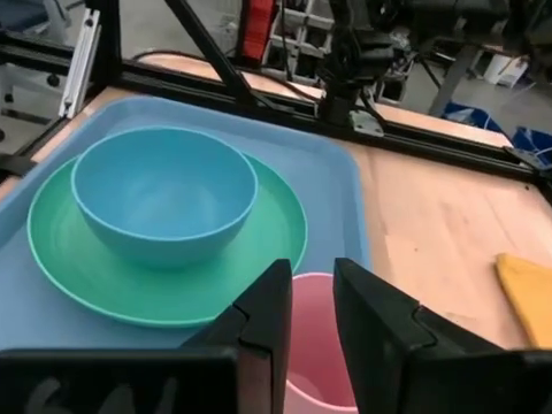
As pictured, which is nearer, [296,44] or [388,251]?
[388,251]

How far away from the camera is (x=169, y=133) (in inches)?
14.10

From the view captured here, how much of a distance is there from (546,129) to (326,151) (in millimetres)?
3539

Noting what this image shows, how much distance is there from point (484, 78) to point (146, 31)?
340.6 centimetres

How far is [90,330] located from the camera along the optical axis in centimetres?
28.1

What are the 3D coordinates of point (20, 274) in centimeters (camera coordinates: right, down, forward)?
(-21.2, 5.6, 30.4)

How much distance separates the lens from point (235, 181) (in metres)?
0.35

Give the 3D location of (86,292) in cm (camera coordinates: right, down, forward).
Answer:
(-14.8, 6.7, 28.7)

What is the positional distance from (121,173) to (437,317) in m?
0.33

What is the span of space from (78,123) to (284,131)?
0.908ft

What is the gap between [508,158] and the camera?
2.138 ft

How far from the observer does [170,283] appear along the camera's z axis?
1.048 feet

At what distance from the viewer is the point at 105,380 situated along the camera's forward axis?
35 millimetres

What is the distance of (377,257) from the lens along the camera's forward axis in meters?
0.41

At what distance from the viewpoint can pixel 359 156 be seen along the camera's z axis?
1.886 feet

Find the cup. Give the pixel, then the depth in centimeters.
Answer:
(313, 346), 26.4 centimeters

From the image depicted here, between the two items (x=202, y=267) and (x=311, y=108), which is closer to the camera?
(x=202, y=267)
